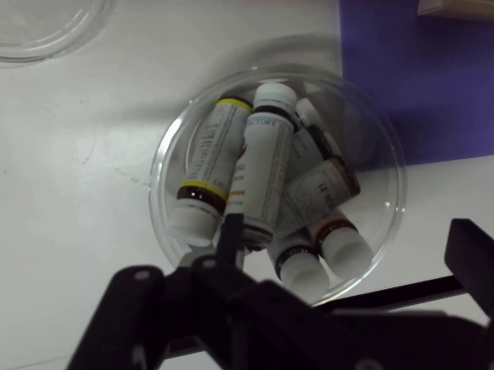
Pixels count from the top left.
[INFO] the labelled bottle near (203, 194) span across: 21mm
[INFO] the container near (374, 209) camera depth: 263mm
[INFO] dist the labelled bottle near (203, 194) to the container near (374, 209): 138mm
